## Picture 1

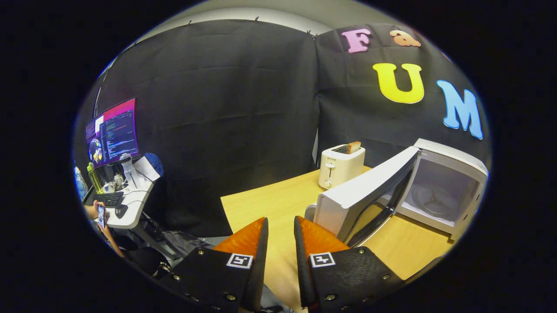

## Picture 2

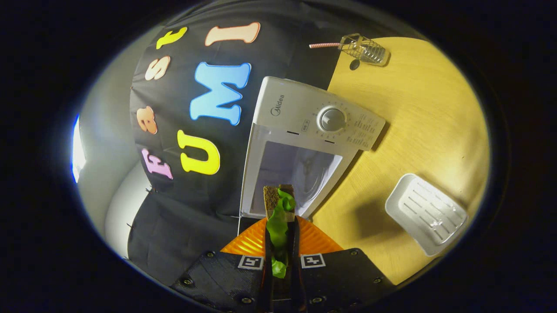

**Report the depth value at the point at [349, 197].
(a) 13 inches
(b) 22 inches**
(a)

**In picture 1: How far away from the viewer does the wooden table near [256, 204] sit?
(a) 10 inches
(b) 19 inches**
(b)

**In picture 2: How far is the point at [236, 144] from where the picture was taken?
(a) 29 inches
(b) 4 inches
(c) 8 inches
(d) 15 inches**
(a)

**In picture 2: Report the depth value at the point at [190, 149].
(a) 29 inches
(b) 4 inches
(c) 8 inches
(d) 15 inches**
(a)

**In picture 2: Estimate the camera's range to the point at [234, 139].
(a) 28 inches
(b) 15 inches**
(a)

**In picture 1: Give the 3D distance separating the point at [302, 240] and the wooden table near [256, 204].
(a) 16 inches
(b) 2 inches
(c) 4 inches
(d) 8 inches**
(a)

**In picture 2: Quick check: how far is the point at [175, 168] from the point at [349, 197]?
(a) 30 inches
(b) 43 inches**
(b)

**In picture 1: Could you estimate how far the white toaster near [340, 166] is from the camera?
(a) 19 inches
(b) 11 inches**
(a)

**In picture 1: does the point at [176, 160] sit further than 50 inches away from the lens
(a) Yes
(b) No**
(b)

